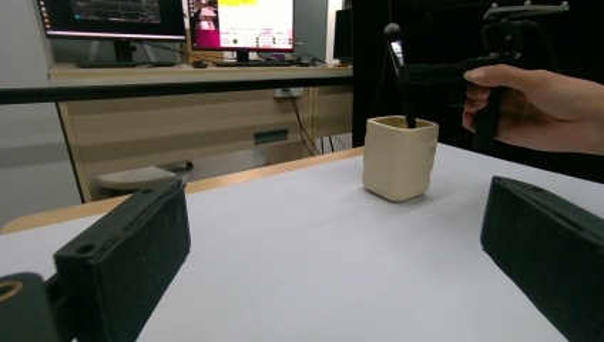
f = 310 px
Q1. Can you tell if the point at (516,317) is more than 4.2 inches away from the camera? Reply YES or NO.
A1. YES

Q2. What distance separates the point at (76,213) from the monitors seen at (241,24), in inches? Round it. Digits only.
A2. 63

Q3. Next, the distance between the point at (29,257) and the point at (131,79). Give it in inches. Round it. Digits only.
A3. 43

